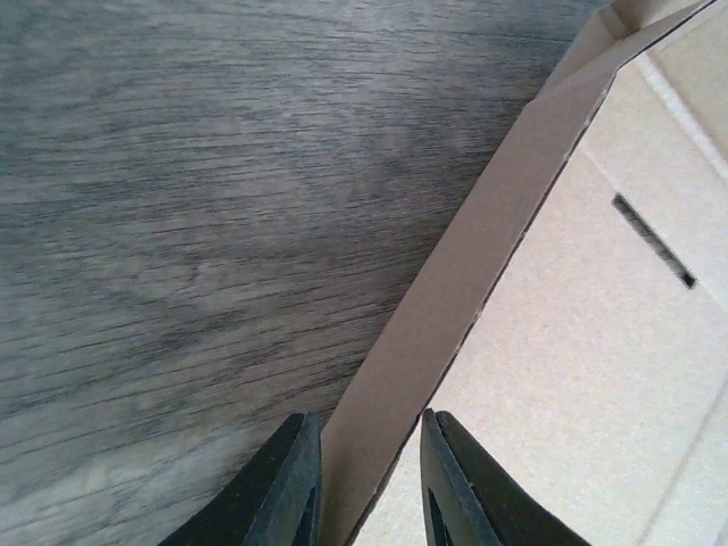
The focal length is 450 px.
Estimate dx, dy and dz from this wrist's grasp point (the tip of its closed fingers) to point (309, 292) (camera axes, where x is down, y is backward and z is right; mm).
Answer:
(-31, -21, -16)

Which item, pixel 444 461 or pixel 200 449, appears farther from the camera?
pixel 200 449

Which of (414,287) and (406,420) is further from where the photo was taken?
(414,287)

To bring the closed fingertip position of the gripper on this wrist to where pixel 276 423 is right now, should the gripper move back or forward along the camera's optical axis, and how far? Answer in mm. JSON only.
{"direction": "forward", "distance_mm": 21}

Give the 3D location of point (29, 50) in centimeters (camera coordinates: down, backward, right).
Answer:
(-4.8, -9.4, -7.2)

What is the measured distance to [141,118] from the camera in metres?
0.101

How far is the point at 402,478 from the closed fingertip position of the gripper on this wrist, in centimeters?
3.8

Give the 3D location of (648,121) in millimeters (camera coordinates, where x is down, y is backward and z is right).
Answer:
(-49, -139, 89)

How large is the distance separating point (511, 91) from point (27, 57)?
0.393ft

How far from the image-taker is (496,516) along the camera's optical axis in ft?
0.177

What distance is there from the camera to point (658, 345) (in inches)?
5.93

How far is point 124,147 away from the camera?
0.329ft

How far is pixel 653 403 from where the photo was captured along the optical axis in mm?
153

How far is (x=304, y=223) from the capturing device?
0.374ft

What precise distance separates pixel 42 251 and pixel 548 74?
0.466 ft

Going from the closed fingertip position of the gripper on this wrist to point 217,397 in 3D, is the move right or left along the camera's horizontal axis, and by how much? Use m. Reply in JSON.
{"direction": "left", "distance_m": 0.038}

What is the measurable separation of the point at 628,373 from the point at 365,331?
0.093m

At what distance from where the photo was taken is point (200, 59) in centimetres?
10.4

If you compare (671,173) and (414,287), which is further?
(671,173)

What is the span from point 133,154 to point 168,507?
0.282 ft

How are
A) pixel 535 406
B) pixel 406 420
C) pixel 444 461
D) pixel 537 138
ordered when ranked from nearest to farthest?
pixel 444 461
pixel 406 420
pixel 537 138
pixel 535 406

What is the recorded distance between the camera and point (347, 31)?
4.47 inches

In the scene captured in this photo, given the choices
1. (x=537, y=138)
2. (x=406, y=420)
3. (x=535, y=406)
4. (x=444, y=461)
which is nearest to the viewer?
(x=444, y=461)

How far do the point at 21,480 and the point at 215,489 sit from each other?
4.2 centimetres

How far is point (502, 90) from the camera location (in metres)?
0.128

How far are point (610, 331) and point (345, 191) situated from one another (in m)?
0.097

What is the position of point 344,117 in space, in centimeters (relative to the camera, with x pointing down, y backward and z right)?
(-4.1, -11.5, -0.6)
